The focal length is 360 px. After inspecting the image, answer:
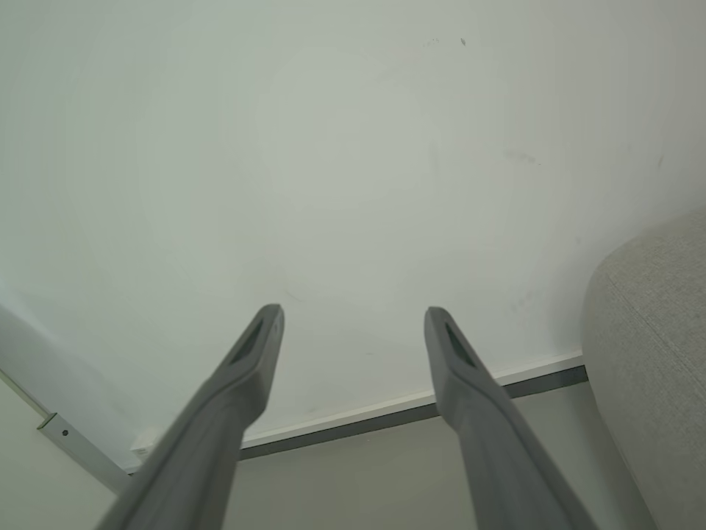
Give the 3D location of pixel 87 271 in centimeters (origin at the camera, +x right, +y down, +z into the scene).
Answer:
(-53.5, 1.2, 71.2)

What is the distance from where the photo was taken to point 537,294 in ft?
1.932

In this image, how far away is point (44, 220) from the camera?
0.676 meters

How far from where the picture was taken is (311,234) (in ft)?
1.971

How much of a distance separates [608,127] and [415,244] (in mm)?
298

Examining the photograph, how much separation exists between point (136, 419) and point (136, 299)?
16.10 inches

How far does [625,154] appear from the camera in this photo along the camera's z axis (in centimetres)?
47.7

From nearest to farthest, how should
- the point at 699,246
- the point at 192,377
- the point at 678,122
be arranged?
the point at 699,246 < the point at 678,122 < the point at 192,377

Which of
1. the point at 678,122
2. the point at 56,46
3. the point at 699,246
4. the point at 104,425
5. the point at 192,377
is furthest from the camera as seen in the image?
the point at 104,425

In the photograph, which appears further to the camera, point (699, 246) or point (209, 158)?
point (209, 158)

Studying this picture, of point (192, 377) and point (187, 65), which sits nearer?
point (187, 65)

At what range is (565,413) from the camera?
0.604 m

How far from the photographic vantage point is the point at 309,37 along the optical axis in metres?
0.479

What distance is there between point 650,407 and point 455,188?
0.357 metres

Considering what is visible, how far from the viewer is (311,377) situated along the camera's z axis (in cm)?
74.9

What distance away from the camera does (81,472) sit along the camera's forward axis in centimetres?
75.0

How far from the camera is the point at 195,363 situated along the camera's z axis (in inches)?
30.73

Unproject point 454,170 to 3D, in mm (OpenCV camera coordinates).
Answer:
(143, -135, 523)

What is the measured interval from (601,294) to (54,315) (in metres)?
1.029

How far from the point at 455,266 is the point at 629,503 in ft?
1.358

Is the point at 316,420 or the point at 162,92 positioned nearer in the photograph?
the point at 162,92

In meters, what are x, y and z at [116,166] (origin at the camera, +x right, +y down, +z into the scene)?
(-0.393, -0.162, 0.602)

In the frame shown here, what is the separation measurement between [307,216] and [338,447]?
1.764 ft
